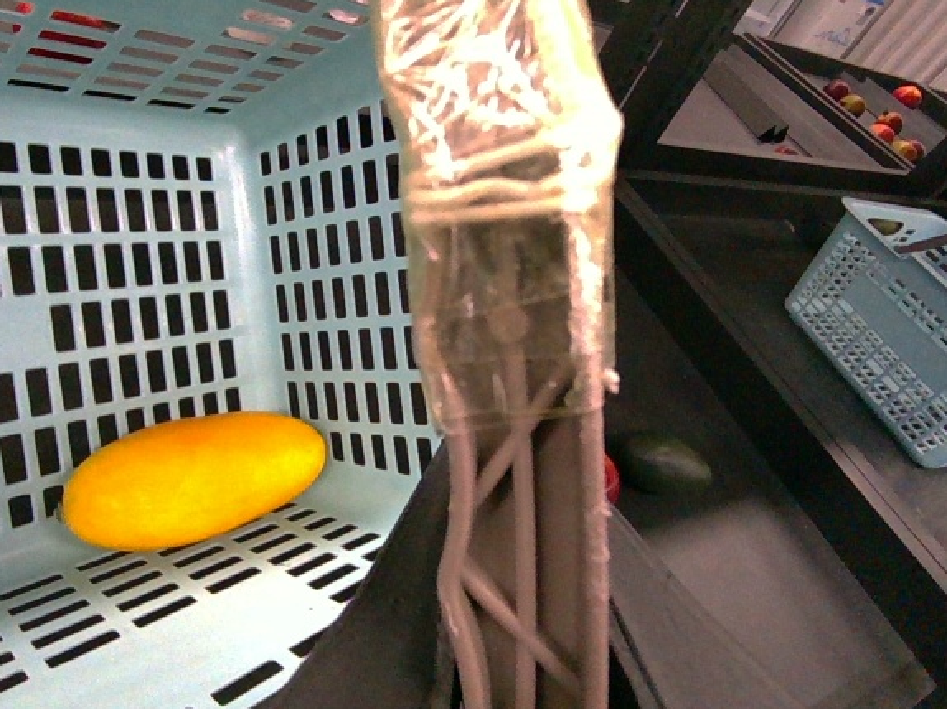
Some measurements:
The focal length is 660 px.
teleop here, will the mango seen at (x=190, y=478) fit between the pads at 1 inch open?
no
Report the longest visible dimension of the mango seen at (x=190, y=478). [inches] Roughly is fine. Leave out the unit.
5
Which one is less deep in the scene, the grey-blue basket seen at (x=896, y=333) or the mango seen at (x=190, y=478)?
mango
